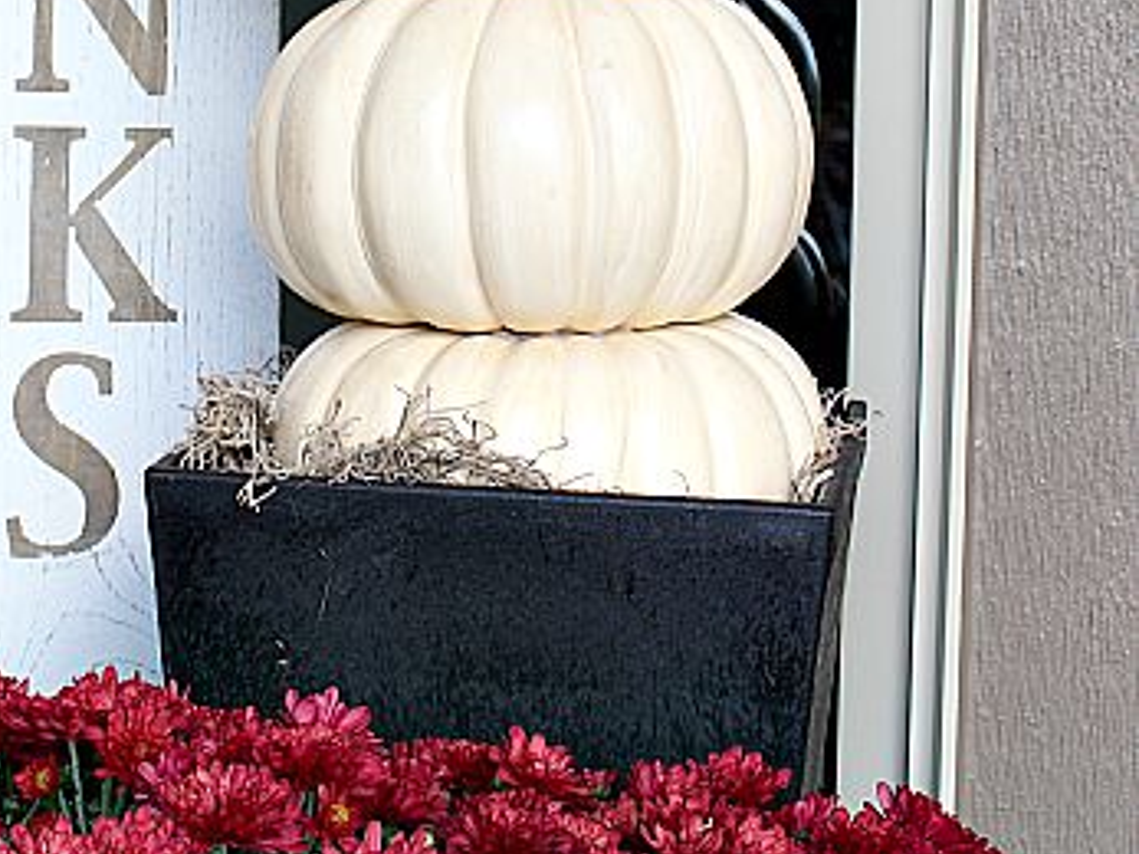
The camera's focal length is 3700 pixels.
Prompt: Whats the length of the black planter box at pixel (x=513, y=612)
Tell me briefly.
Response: About 1.2 feet, I think.

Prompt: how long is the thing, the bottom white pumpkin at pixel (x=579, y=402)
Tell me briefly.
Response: Probably 1.0 feet.

